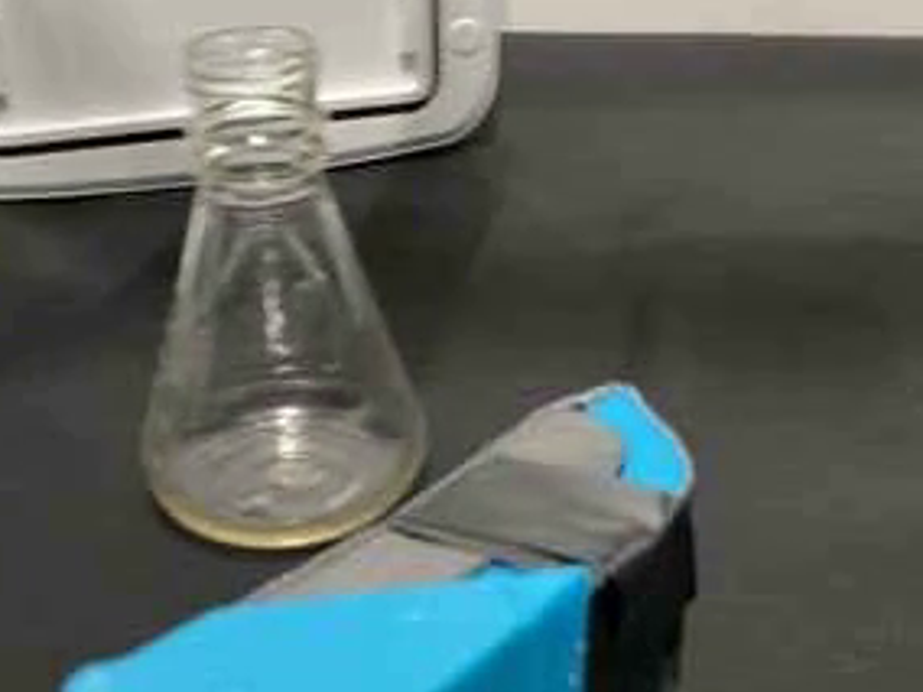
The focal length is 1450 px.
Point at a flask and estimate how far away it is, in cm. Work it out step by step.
Location: (287, 430)
Opposite edges: (284, 27), (284, 547)
Apparent span = 547 - 27 = 520 px
Real span ≈ 13.9 cm
Depth = focal length · real span / apparent span = 1450 · 13.9 / 520 = 38.8 cm
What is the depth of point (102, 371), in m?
0.498
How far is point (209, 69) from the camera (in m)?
0.368
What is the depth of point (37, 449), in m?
0.452
